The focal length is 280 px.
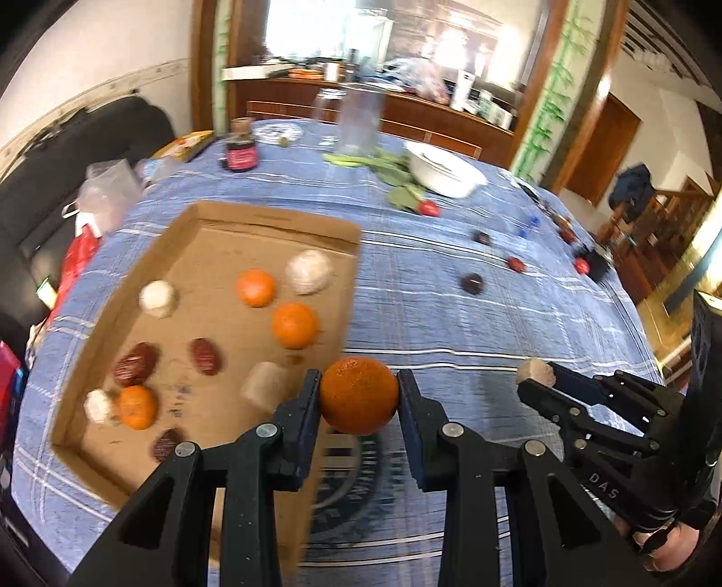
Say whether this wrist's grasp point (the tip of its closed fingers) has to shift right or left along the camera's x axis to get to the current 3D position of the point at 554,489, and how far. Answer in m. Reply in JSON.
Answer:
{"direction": "right", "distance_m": 0.054}

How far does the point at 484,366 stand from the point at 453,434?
0.189m

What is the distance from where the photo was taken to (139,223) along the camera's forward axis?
27.1 centimetres

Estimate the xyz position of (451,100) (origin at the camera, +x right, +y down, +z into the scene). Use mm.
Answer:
(332, -737, 765)

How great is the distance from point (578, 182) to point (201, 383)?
5.300 m

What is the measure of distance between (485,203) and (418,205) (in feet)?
0.606

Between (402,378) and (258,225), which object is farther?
(258,225)

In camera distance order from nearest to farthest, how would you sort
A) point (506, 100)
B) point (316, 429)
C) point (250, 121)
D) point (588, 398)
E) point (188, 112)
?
point (316, 429), point (588, 398), point (250, 121), point (506, 100), point (188, 112)

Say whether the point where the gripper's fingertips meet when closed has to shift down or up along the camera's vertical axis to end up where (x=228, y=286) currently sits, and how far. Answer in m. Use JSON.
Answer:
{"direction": "up", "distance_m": 0.052}

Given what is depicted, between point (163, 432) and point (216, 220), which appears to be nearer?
point (163, 432)

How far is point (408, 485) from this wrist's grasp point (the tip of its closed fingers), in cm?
10.5

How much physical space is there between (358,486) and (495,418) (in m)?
0.130

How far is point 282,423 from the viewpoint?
0.082 m

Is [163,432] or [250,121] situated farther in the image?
[250,121]

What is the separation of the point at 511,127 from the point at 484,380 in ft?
3.318

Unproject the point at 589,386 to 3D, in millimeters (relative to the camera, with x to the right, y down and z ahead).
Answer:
(161, 58, 139)

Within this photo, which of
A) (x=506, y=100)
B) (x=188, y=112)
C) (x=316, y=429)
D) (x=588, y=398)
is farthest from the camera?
(x=188, y=112)

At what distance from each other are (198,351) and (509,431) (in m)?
0.264

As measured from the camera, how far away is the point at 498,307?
0.956ft

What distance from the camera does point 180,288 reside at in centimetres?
23.3

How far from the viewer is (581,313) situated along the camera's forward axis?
1.031ft

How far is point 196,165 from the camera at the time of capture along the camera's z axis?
377 millimetres

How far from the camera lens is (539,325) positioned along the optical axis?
286 mm

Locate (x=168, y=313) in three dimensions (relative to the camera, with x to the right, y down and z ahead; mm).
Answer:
(-175, 8, 211)

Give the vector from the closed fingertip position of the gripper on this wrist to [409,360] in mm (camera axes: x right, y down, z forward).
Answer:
(43, 13, 101)

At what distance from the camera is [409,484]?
0.164m

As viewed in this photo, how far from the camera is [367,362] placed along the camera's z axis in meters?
0.111
